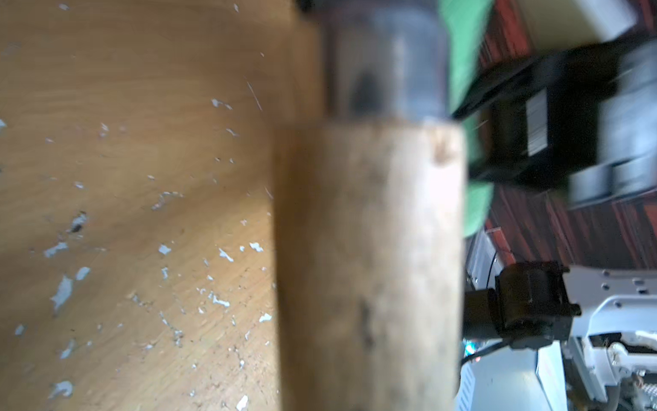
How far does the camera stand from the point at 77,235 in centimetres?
16.5

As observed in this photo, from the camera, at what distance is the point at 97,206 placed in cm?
17.4

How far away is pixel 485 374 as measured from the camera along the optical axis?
0.255 ft

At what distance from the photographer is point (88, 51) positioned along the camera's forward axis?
0.630ft

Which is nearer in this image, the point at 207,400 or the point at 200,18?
the point at 207,400

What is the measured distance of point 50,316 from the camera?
151 mm

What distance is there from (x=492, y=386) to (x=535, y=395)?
2.137 feet

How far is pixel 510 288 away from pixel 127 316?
0.35 m

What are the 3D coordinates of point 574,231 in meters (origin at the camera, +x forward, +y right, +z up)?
(0.531, 0.501, -0.050)

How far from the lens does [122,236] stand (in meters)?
0.18

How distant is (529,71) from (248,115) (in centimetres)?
21.4

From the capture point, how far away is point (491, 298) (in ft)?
1.11

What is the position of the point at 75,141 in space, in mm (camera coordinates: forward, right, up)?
(175, -139, 34)

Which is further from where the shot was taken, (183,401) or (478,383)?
(183,401)

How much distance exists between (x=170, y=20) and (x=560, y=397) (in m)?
0.97

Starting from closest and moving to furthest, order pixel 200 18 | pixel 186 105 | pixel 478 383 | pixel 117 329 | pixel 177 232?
pixel 478 383
pixel 117 329
pixel 177 232
pixel 186 105
pixel 200 18

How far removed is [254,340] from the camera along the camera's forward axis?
0.21 meters
